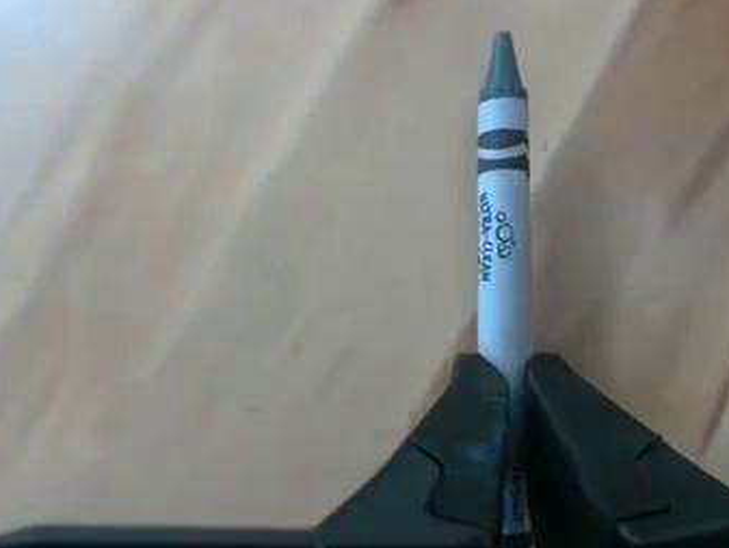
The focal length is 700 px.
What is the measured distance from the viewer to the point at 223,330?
0.125m

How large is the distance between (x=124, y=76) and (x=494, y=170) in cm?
7.5

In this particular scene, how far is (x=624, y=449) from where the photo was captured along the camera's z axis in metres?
0.070

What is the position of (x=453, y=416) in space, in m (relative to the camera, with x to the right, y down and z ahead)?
(0.010, 0.016, 0.080)

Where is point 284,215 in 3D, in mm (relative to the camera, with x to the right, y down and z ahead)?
(-14, -10, 127)

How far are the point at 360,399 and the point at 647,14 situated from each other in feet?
0.286

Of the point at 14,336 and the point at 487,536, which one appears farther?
the point at 14,336

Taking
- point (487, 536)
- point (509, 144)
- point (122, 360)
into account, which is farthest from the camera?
point (122, 360)

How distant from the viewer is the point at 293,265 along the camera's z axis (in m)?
0.125

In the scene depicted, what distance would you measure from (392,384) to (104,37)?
0.086 metres

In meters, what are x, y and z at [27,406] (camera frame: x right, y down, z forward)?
(-0.057, 0.023, 0.128)

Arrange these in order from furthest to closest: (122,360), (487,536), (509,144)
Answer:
(122,360) > (509,144) > (487,536)

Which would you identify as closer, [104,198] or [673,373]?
[673,373]

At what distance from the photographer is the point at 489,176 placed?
106 mm

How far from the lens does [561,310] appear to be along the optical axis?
11.6 cm

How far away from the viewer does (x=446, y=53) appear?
12.8 cm

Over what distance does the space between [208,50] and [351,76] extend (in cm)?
2.8

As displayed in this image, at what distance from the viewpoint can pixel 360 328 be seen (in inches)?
4.76

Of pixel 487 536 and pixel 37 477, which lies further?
pixel 37 477

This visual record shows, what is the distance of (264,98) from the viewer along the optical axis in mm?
132

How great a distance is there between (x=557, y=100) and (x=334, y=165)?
0.137 ft

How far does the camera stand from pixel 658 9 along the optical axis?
0.123m

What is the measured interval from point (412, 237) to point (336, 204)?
15mm
